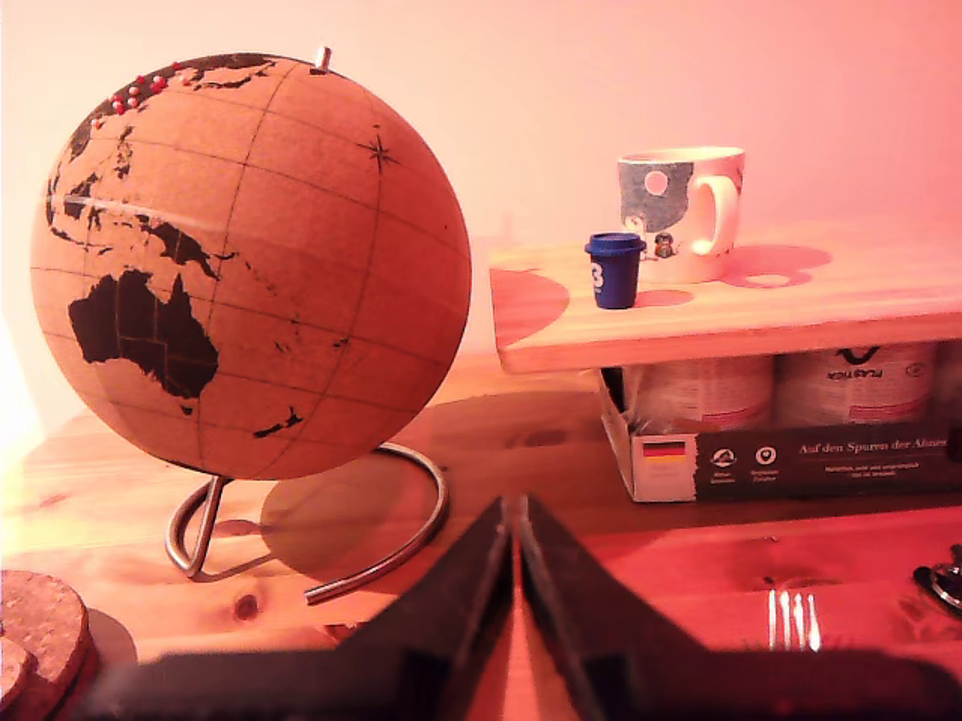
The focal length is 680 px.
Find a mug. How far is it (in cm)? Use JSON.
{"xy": [680, 191], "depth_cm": 45.5}
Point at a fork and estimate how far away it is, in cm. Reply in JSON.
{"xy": [800, 631], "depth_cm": 35.5}
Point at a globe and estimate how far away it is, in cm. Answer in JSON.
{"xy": [251, 256], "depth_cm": 33.7}
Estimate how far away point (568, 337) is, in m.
0.399
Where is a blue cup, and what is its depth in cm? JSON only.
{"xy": [617, 251], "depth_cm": 42.6}
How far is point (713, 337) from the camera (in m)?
0.380
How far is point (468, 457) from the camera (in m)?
0.589
